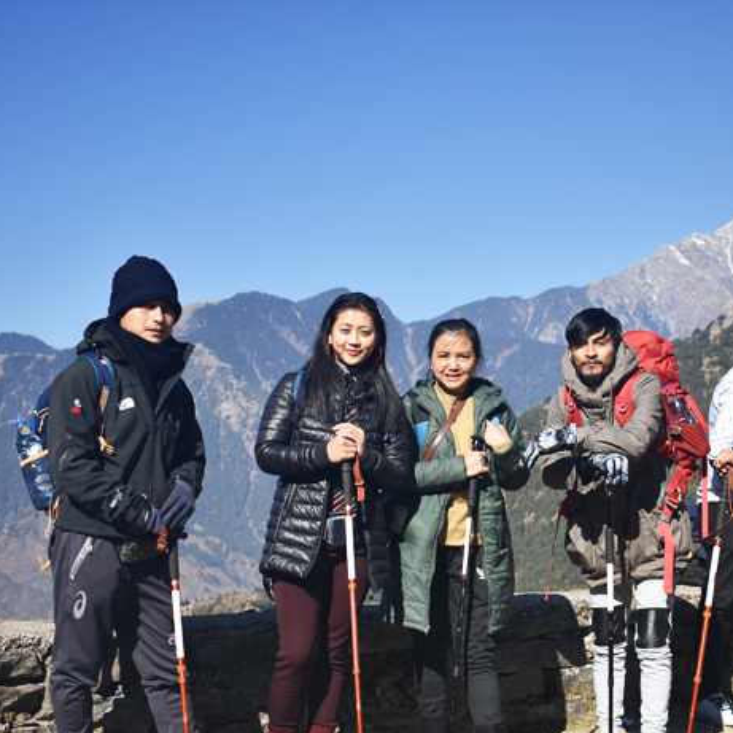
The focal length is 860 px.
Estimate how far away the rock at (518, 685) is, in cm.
482.4
